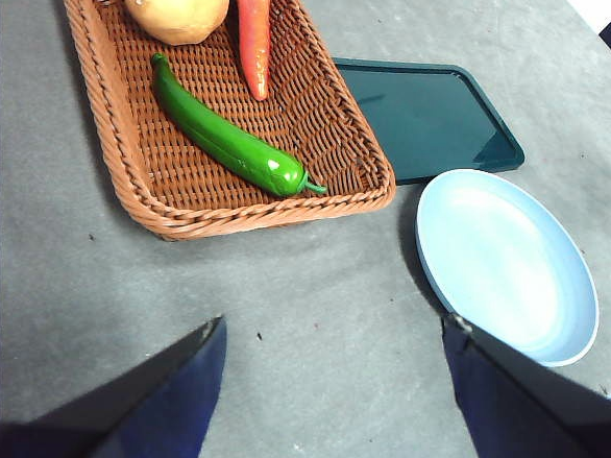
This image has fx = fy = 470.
Input: Someone who gets it right says the tan potato is on which side of the gripper in the camera view, right or left?
Output: Left
Input: If you crop this photo from the top edge downward, is the glossy dark green pepper located at [226, 142] the last of the two to be cut away, compared with the orange-red carrot?
Output: Yes
Input: If you stood in front of the camera looking at it, would the tan potato be on your right?
Output: Yes
Input: Relative to the gripper in the camera image, which side does the orange-red carrot leave unoccupied, left or right?
Output: Right
